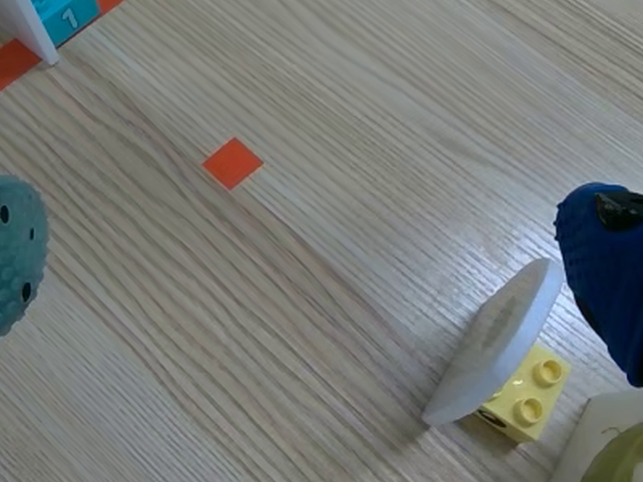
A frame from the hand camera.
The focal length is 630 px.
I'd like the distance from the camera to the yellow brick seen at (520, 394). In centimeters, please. 23.1 cm
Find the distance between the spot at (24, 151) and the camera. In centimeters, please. 28.5 cm
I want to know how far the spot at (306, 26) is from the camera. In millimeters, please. 309 mm
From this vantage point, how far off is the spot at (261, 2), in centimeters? 31.4 cm
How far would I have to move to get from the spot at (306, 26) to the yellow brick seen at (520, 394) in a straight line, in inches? 7.8 in
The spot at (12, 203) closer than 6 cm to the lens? no
